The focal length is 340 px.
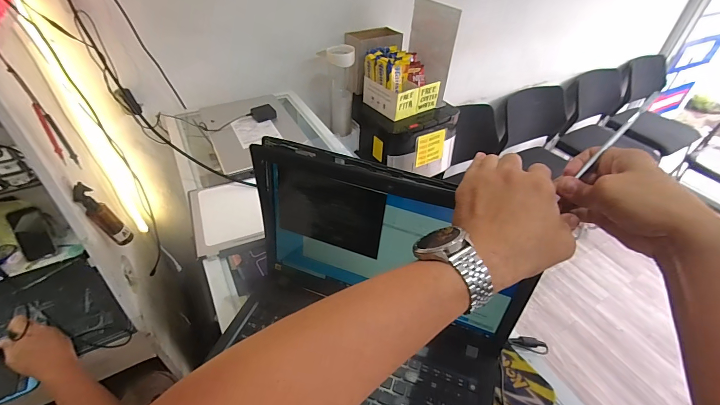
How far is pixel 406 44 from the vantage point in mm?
1232

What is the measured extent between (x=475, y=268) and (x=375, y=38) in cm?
111.0

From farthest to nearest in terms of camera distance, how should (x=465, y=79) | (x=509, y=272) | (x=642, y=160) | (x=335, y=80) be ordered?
1. (x=465, y=79)
2. (x=335, y=80)
3. (x=642, y=160)
4. (x=509, y=272)

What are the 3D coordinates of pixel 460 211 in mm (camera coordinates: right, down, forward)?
(94, 8, 315)

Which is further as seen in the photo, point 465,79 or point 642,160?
point 465,79

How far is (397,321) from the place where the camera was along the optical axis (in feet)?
0.751

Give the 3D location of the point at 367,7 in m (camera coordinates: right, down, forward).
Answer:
(0.027, -0.704, 1.217)

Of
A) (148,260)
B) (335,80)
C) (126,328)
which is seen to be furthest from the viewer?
(335,80)

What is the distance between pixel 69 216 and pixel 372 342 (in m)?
0.653

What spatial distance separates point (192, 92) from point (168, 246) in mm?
532

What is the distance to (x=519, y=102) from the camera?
1.837m

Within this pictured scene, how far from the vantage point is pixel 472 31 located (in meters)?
1.559

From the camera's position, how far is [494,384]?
1.498 ft

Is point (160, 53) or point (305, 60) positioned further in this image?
point (305, 60)

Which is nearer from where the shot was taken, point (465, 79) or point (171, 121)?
point (171, 121)

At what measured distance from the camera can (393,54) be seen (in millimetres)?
1087

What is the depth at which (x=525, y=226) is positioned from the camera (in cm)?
27.9

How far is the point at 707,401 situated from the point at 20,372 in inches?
40.79

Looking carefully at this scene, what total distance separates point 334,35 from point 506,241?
46.45 inches

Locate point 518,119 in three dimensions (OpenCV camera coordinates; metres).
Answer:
(0.867, -0.457, 1.850)

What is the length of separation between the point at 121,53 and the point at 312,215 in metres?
0.662

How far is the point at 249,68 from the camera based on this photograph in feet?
3.807

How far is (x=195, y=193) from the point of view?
73.1 centimetres
